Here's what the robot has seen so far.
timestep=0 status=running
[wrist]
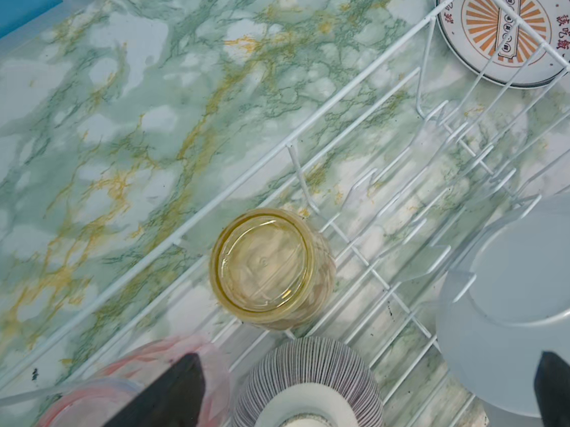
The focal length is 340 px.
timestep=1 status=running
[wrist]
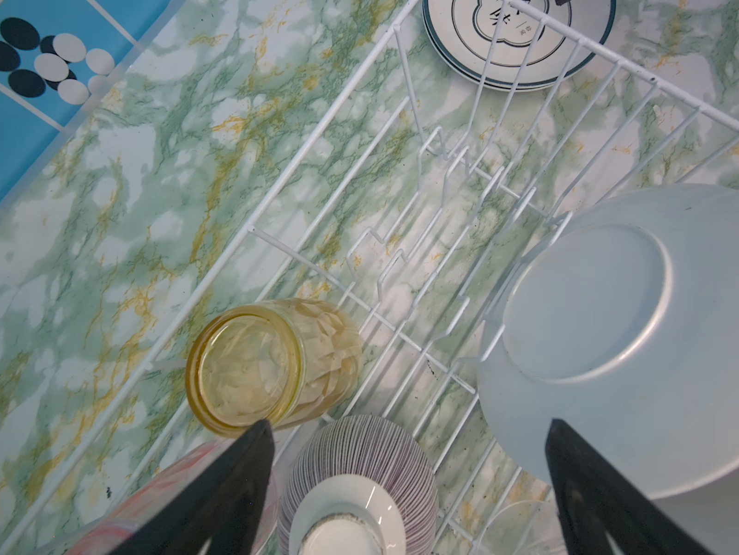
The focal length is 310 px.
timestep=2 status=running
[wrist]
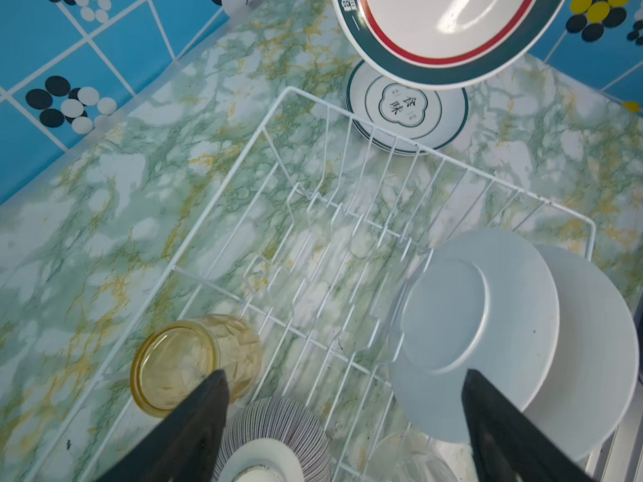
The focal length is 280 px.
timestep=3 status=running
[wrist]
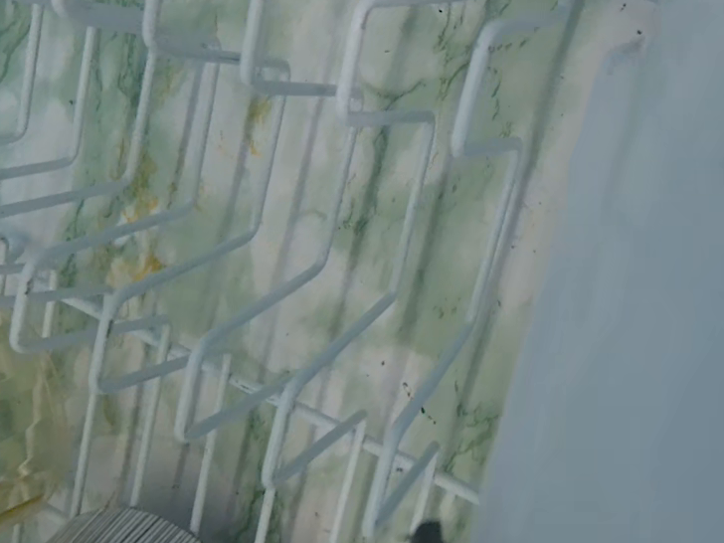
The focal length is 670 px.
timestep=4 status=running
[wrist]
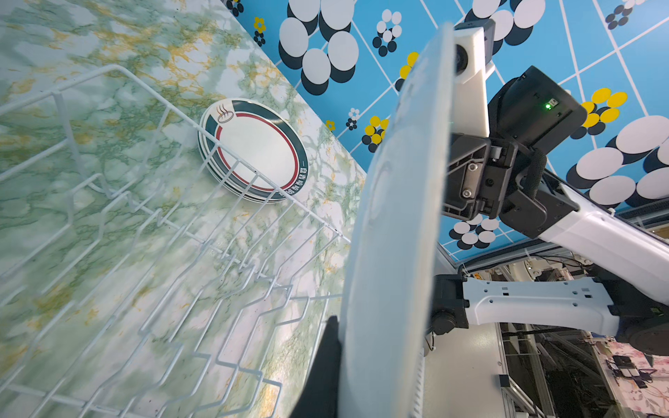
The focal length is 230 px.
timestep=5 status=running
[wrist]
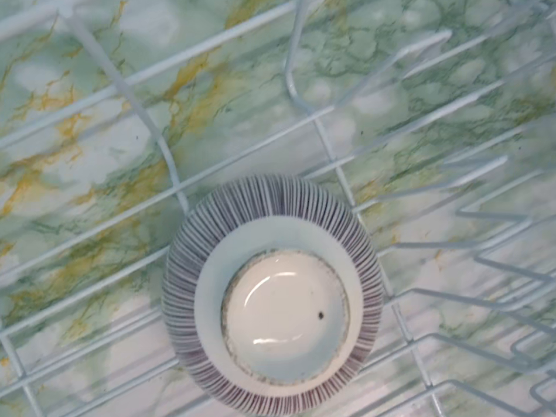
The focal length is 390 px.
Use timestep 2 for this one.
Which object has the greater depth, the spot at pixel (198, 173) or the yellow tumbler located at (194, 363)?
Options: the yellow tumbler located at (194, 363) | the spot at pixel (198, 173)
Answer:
the spot at pixel (198, 173)
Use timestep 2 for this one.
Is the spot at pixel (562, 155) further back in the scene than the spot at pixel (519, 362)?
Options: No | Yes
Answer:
Yes
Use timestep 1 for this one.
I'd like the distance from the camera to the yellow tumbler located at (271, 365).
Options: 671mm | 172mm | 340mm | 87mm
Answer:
172mm
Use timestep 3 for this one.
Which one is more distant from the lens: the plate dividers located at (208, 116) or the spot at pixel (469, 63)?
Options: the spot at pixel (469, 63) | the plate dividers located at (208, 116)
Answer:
the plate dividers located at (208, 116)
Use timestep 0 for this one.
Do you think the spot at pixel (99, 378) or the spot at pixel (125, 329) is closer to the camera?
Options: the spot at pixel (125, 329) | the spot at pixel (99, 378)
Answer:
the spot at pixel (99, 378)
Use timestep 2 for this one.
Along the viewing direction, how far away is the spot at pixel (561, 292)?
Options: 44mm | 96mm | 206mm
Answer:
206mm
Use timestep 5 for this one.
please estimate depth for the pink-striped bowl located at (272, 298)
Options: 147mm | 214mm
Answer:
147mm
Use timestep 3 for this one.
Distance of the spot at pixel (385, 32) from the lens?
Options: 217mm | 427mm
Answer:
217mm
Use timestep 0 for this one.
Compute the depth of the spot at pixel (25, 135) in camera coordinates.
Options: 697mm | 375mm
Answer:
375mm
